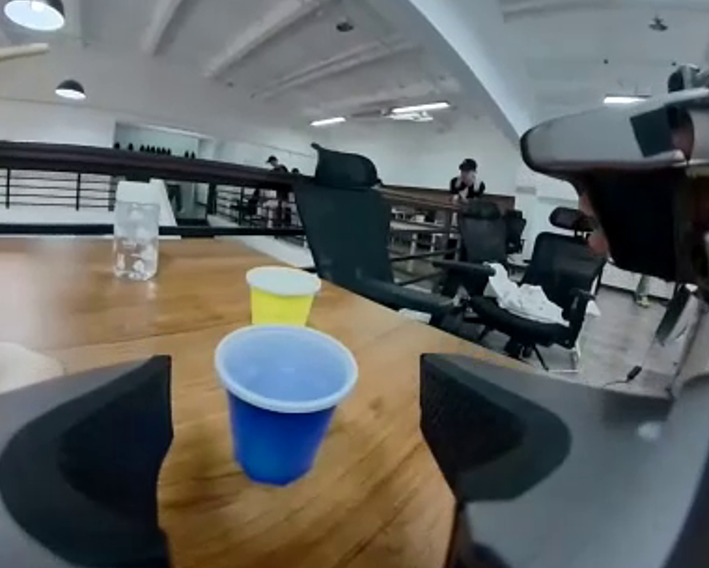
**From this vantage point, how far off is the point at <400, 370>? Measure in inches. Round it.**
12 inches.

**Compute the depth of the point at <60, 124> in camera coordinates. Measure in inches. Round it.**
115 inches.

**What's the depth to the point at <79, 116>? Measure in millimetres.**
3154 millimetres.

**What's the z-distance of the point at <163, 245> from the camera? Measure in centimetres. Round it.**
54 centimetres.

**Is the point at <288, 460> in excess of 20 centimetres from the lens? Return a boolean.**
False

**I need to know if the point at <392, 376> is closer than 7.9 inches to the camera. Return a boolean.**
False

